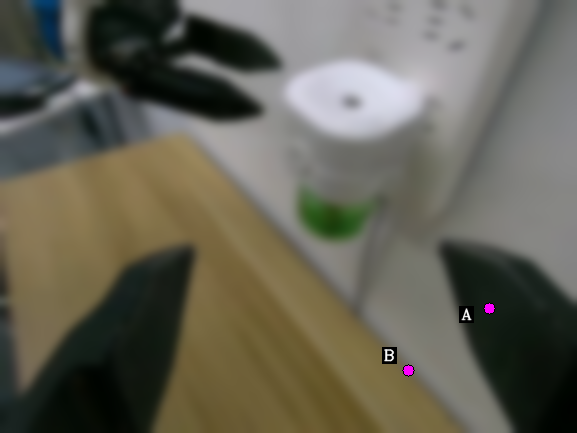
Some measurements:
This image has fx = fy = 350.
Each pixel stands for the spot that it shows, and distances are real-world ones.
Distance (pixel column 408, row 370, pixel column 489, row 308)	0.312m.
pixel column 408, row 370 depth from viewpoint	0.351m.
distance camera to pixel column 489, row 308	0.079m.
